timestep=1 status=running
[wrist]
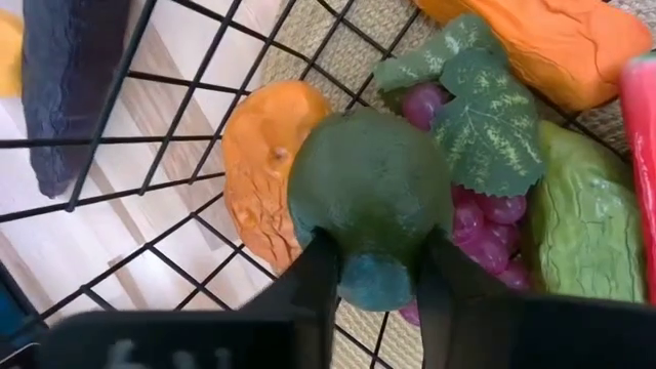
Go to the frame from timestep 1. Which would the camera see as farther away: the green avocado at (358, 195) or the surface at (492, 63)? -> The surface at (492, 63).
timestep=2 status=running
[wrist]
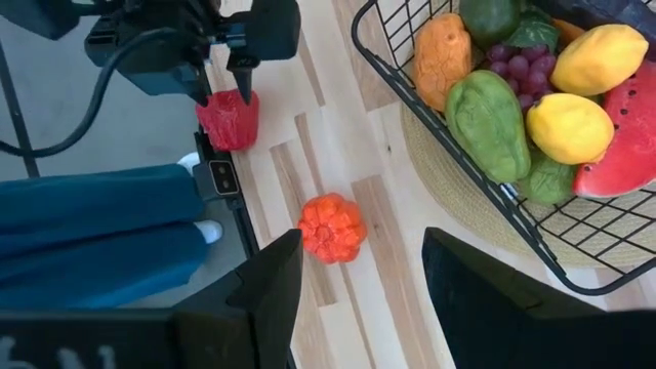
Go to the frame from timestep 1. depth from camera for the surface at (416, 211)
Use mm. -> Around 91 mm.
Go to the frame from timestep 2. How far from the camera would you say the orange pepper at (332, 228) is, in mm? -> Around 352 mm.
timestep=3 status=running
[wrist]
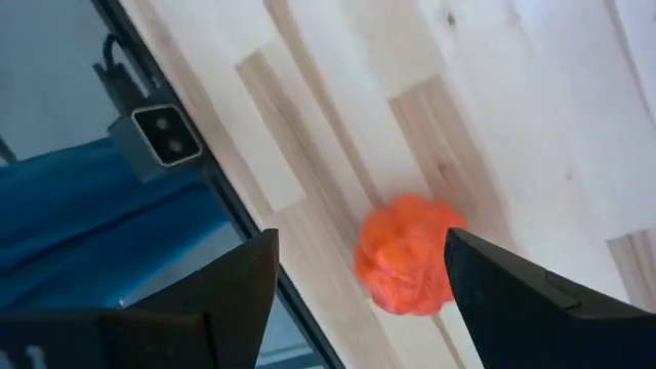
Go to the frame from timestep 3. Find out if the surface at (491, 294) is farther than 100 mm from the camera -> Nope.
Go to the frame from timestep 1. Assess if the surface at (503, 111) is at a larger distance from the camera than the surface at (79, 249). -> Nope.
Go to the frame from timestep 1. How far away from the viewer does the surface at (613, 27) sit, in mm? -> Around 108 mm.
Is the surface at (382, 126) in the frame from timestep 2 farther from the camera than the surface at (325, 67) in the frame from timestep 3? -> Yep.
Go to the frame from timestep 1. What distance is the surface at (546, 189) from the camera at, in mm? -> Around 116 mm.
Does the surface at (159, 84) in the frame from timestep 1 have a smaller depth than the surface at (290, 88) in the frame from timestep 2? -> Yep.
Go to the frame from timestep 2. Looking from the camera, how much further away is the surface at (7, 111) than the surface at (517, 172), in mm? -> Around 1225 mm.
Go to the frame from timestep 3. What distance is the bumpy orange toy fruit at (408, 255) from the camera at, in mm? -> Around 197 mm.
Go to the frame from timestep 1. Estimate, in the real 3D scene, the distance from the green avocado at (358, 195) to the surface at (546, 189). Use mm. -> Around 72 mm.
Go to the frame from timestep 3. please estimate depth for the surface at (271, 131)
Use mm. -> Around 252 mm.
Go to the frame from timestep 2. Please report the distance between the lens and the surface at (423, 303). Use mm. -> Around 390 mm.
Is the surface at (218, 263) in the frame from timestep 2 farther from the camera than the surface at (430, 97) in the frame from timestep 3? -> Yep.
